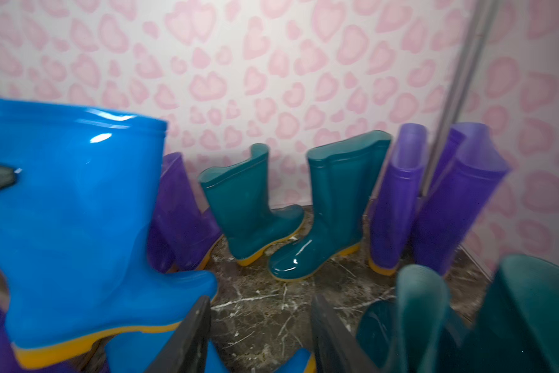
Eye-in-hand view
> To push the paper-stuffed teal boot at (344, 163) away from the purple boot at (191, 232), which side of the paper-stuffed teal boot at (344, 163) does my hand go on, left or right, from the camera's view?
left
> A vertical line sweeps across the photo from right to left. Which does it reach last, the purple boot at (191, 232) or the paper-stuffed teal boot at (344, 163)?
the purple boot
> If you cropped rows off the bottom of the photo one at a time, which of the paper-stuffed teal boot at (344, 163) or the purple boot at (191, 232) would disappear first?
the purple boot
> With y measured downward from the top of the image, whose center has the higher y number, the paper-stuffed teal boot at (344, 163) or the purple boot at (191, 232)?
the purple boot
